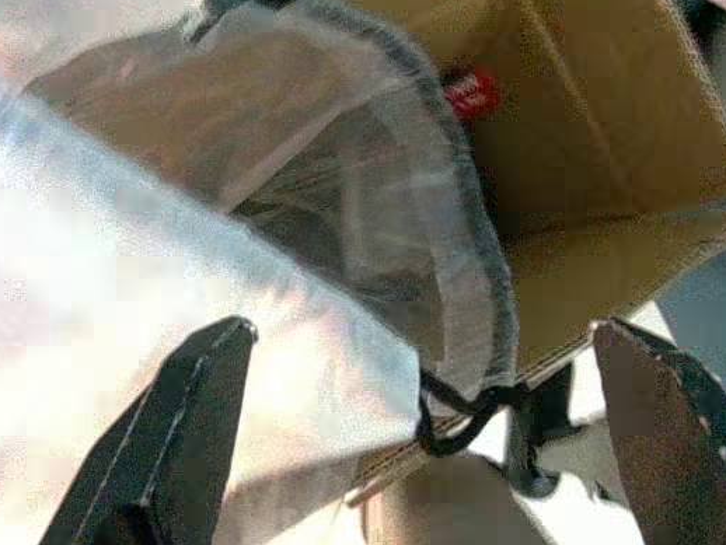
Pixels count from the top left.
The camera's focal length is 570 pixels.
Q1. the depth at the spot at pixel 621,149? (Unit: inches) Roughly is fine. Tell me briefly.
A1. The camera is 17 inches from the spot at pixel 621,149.

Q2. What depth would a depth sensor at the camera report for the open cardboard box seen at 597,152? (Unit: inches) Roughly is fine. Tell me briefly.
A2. It's roughly 18 inches from the lens.

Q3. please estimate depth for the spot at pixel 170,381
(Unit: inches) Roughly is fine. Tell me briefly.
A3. Estimated at 3 inches.

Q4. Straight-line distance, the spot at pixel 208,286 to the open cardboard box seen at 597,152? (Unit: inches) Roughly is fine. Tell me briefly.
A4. roughly 17 inches

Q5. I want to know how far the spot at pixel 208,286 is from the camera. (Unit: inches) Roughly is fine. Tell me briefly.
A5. 5 inches or so.

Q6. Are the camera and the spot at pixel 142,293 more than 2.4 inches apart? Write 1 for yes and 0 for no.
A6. 1

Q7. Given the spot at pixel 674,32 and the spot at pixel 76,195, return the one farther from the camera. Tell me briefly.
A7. That's the spot at pixel 674,32.

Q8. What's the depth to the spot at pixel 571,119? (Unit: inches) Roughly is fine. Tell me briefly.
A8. 19 inches from the camera.

